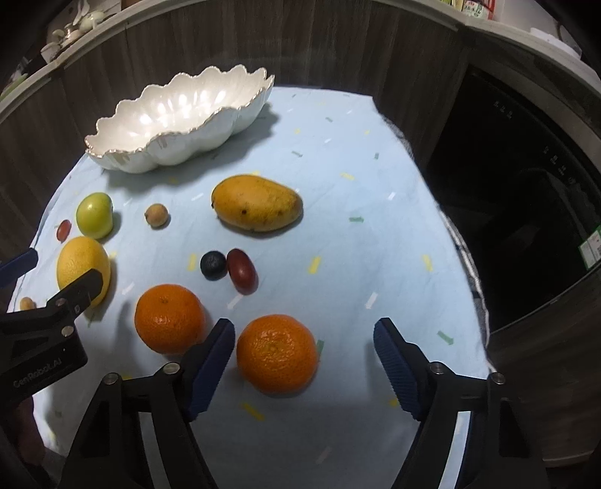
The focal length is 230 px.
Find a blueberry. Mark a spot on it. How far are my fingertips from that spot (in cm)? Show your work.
Where the fingertips would meet: pixel (305, 323), depth ≈ 12.9 cm
Blueberry: pixel (213, 263), depth ≈ 15.8 cm
Forward = object depth − fingertip depth = 15.8 − 12.9 = 2.9 cm
Right of the fingertips ≈ -6.6 cm
Down from the fingertips ≈ -3.3 cm
Distance = √(forward² + right² + down²) = √(2.9² + (-6.6)² + (-3.3)²) = 7.9 cm
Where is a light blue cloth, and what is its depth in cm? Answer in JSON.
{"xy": [391, 262], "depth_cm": 17.5}
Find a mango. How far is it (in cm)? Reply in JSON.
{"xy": [251, 202], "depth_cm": 16.5}
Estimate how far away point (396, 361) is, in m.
0.083
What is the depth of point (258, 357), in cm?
10.7
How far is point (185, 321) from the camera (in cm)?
11.4
